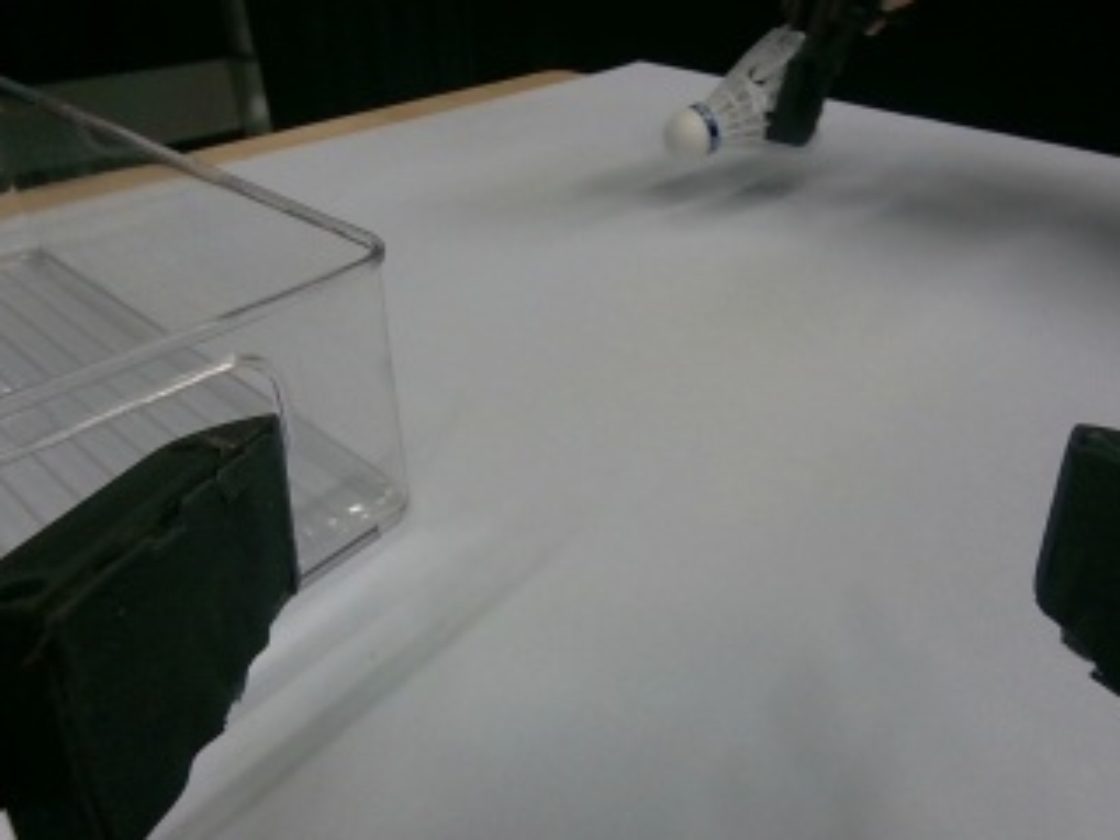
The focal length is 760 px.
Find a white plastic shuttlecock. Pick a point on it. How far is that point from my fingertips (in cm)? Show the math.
Where the fingertips would meet: at (659, 470), depth ≈ 11.4 cm
White plastic shuttlecock: at (726, 120), depth ≈ 38.7 cm
Ahead = object depth − fingertip depth = 38.7 − 11.4 = 27.3 cm
Right of the fingertips ≈ 5.7 cm
Down from the fingertips ≈ -16.1 cm
Total distance = √(ahead² + right² + down²) = √(27.3² + 5.7² + (-16.1)²) = 32.2 cm
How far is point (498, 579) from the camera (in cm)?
19.5
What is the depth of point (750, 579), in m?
0.199
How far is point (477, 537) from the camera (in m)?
0.207
